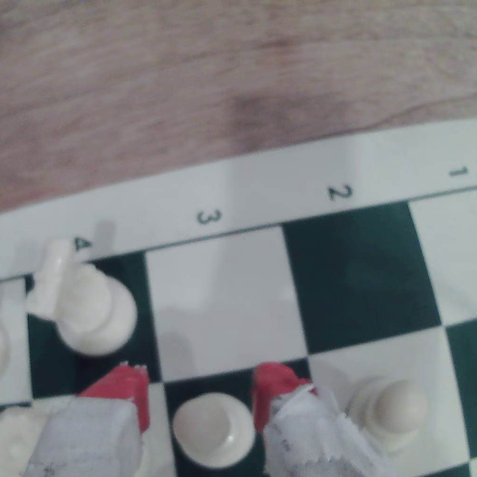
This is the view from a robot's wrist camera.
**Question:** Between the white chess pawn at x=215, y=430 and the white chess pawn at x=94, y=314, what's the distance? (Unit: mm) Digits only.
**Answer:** 39

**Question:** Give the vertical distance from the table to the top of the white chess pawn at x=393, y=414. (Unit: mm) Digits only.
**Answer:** 30

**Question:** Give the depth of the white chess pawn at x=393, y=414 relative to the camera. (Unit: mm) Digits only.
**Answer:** 107

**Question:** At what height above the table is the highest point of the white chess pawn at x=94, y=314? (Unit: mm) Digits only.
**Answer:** 36

